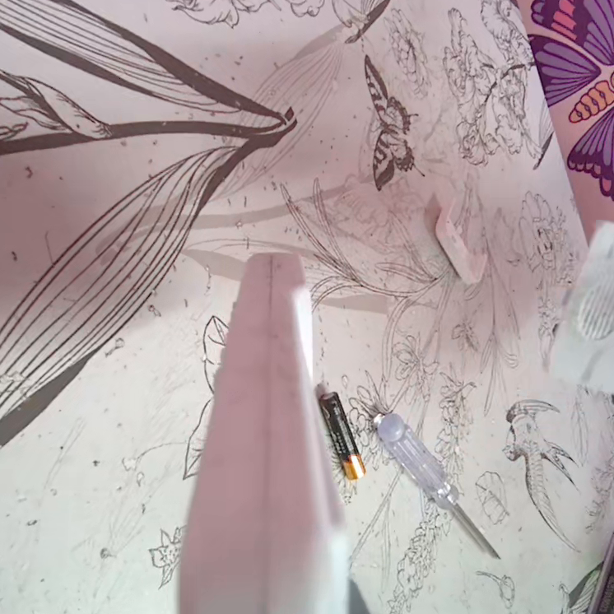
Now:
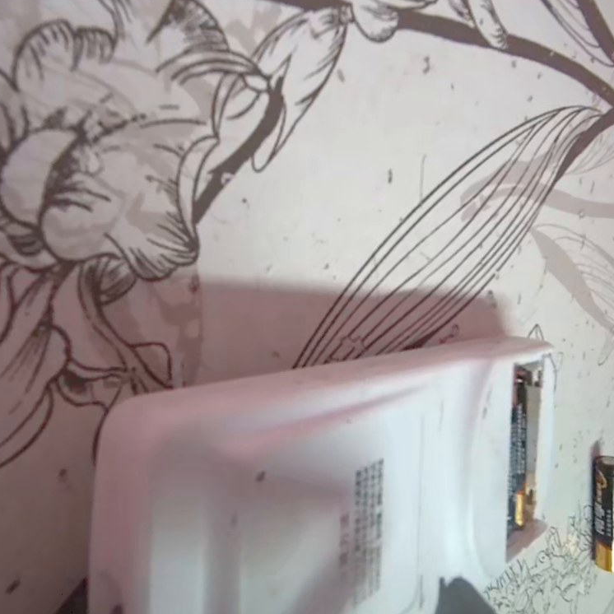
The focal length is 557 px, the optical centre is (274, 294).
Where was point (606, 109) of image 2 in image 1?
[241, 142]
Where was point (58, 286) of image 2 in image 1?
out of view
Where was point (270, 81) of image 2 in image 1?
out of view
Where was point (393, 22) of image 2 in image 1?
out of view
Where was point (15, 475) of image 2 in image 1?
out of view
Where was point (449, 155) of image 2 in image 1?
[73, 224]
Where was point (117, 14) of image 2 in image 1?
out of view
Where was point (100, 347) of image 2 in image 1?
out of view
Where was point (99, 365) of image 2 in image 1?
out of view
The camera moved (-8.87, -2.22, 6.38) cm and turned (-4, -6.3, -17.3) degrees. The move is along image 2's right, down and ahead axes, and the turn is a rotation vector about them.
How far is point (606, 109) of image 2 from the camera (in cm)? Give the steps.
In image 1: (241, 142)
Lens distortion: small, but non-square pixels can throw off triangulation
Depth by eye ≈ 21.3 cm
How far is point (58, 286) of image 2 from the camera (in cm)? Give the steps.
In image 1: out of view, so can't triangulate
Depth by eye ≈ 9.0 cm
